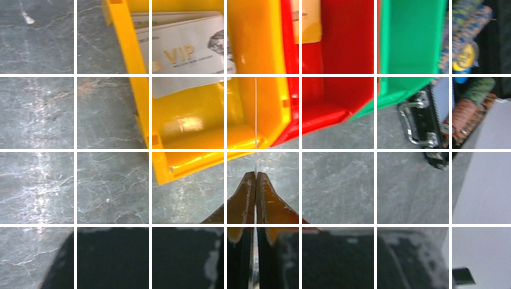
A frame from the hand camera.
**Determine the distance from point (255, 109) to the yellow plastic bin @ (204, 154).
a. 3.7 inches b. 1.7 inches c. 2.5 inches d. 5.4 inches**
c. 2.5 inches

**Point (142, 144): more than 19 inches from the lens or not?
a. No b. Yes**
a. No

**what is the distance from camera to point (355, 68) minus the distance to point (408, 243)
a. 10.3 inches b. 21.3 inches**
a. 10.3 inches

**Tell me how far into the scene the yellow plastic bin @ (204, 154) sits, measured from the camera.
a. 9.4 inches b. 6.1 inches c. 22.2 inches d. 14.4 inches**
a. 9.4 inches

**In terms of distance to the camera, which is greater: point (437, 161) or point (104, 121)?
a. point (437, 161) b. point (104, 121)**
a. point (437, 161)

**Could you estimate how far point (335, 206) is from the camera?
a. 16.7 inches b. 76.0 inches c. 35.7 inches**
a. 16.7 inches

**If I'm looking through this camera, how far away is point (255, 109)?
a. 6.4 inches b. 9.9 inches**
b. 9.9 inches

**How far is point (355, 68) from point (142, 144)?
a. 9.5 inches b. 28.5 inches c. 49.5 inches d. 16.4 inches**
a. 9.5 inches

